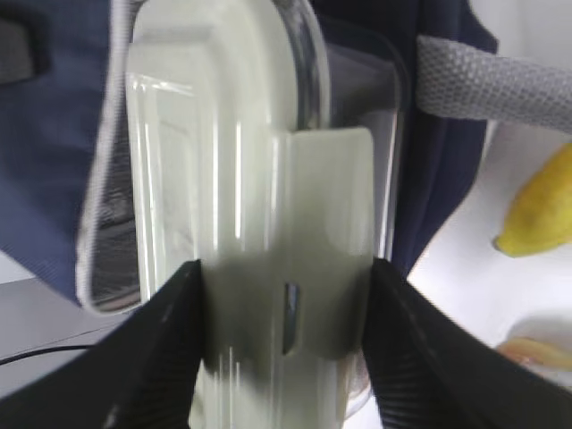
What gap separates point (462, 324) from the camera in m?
0.28

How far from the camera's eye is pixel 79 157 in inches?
6.81

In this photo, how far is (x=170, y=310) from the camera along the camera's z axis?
0.295ft

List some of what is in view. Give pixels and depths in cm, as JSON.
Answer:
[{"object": "lunch box", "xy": [233, 179], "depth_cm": 8.9}]

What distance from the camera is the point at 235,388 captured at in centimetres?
10.1

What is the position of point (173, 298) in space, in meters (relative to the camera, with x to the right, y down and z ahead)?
(-0.024, 0.022, 0.094)

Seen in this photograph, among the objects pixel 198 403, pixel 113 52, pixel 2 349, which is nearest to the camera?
pixel 198 403

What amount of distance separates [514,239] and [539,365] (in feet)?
0.22

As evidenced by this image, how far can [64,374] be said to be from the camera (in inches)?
2.74

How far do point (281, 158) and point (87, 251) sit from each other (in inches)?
5.30

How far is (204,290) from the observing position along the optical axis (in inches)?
4.25

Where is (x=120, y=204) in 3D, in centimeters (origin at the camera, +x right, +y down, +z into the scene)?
(-6.8, 0.2, 17.8)

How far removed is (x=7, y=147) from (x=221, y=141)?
0.12 m

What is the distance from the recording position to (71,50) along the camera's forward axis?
6.17 inches

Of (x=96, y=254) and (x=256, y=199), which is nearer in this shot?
(x=256, y=199)

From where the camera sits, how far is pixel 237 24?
8.7 centimetres

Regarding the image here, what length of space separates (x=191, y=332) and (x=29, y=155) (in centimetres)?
11.3

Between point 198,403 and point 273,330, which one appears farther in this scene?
point 198,403
